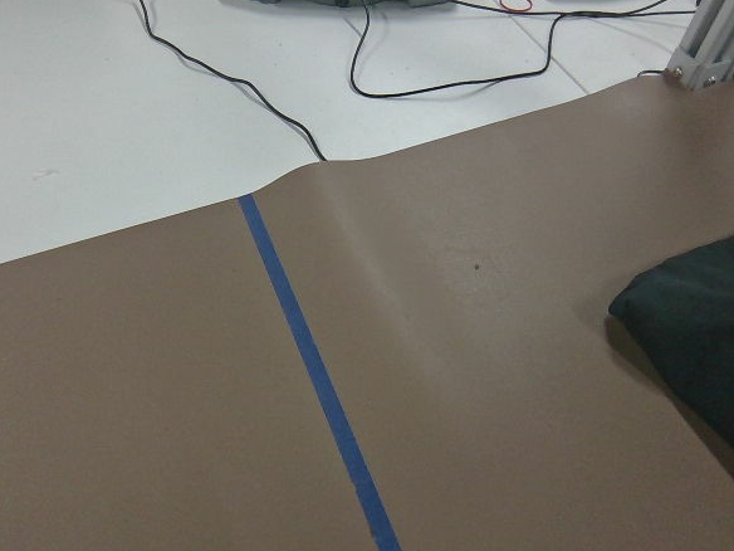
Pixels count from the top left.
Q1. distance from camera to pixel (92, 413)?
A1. 315 mm.

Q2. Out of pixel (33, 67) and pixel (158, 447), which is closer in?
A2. Pixel (158, 447).

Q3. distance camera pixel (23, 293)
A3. 358 mm.

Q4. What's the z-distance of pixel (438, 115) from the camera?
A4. 625 mm.

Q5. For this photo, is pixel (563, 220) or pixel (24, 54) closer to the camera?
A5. Pixel (563, 220).

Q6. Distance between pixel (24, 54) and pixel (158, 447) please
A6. 568 mm.

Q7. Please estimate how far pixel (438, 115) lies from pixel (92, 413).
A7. 454 mm.

